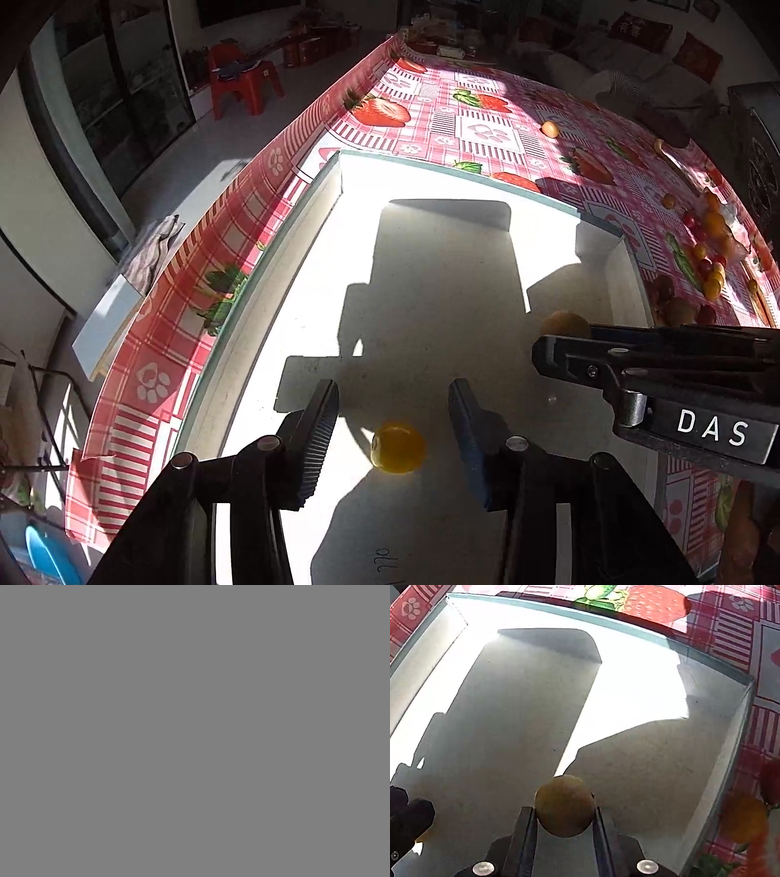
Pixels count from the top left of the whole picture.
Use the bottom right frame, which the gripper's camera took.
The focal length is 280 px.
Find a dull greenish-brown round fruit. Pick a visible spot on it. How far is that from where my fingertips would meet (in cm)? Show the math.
Where the fingertips would meet: at (565, 823), depth ~ 12.9 cm
Dull greenish-brown round fruit: at (566, 805), depth ~ 11.3 cm
Forward = object depth - fingertip depth = 11.3 - 12.9 = -1.6 cm
Right of the fingertips ~ 0.0 cm
Down from the fingertips ~ -1.2 cm
Total distance = sqrt(forward**2 + right**2 + down**2) = sqrt((-1.6)**2 + 0.0**2 + (-1.2)**2) = 2.0 cm
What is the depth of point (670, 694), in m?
0.140
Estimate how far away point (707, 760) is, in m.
0.124
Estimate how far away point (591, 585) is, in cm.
18.8
